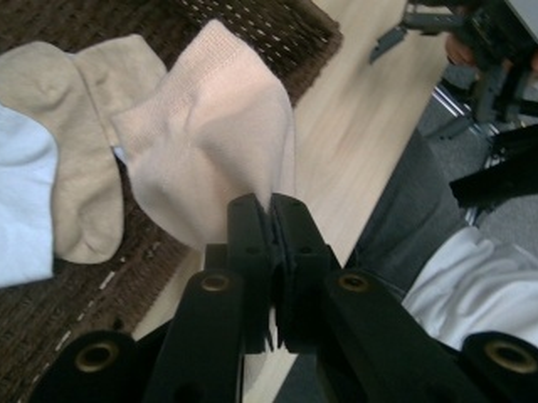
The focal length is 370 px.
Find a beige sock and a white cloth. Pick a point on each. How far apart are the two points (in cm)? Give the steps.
Beige sock: pixel (31, 78), depth ~ 25.0 cm
White cloth: pixel (485, 289), depth ~ 40.6 cm
Offset in the image plane ~ 46.2 cm
Depth offset = 40.6 - 25.0 = 15.6 cm
Distance = sqrt(offset in the image plane**2 + depth offset**2) = sqrt(46.2**2 + 15.6**2) = 48.8 cm
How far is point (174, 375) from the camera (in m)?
0.05
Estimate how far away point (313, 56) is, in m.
0.26
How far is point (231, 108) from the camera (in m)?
0.14
